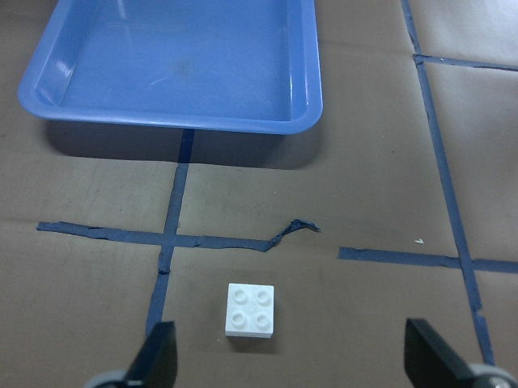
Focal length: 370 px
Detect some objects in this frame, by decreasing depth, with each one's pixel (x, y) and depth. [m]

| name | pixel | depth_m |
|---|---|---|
| blue plastic bin | [241, 65] | 0.393 |
| white toy brick | [250, 307] | 0.251 |

